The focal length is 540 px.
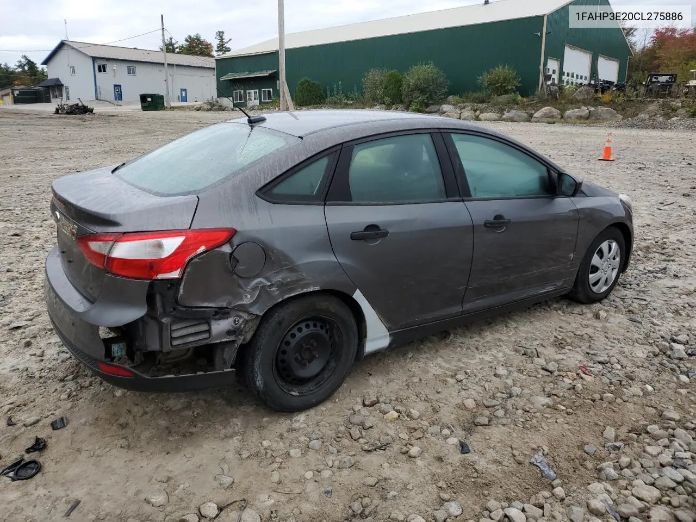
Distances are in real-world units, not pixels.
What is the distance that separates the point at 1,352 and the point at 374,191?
8.90 feet

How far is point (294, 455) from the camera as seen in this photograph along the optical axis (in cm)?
271

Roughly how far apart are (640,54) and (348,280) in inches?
1940

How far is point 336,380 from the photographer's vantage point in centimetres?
311

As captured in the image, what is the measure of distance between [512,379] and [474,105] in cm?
2511

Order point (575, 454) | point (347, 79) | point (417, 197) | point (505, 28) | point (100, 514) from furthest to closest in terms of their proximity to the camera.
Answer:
point (347, 79) > point (505, 28) > point (417, 197) > point (575, 454) > point (100, 514)

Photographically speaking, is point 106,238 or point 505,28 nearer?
point 106,238

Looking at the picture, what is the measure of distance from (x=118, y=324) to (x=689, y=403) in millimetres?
3185

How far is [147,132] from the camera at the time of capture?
20.0m

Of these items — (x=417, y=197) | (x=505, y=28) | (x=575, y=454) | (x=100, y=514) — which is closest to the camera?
(x=100, y=514)

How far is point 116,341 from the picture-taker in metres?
2.58

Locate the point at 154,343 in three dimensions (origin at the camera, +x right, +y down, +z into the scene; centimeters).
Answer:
(-90, 39, 250)

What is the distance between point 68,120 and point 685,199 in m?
26.3

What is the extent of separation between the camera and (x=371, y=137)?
127 inches

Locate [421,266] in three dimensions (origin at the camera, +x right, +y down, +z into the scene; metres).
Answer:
(0.44, 0.03, 3.26)

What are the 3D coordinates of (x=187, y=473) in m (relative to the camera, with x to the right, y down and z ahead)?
(-0.77, 1.01, 2.57)

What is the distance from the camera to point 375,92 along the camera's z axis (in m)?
33.1

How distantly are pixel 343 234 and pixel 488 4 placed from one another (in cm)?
3698

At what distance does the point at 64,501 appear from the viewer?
2.38 m

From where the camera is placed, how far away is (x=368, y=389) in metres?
3.30

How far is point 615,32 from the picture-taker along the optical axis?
116 feet

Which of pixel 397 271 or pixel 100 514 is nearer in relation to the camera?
pixel 100 514

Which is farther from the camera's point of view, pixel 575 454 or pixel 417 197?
pixel 417 197
